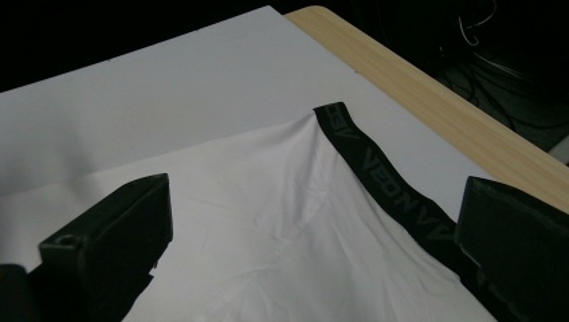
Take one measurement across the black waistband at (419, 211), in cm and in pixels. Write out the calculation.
Actual size: about 3.3 cm
Edges: (404, 226), (432, 200)
Size in pixels = sqrt((432 - 404)^2 + (226 - 200)^2) = 38 px
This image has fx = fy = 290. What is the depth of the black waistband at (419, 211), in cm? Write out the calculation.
Depth = focal length * actual size / size in pixels = 290 * 3.3 / 38 = 25.2 cm
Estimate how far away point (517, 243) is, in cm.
6.9
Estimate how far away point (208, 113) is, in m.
0.32
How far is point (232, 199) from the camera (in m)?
0.25
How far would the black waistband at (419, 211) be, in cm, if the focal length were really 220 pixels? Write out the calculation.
Depth = focal length * actual size / size in pixels = 220 * 3.3 / 38 = 19.1 cm
